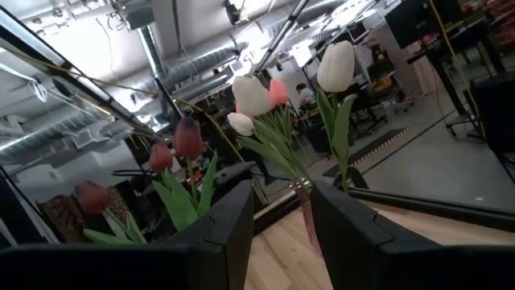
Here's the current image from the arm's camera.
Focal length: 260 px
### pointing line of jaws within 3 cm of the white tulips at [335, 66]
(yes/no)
No.

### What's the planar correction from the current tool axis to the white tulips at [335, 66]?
5.8 cm to the right, 4.0 cm up.

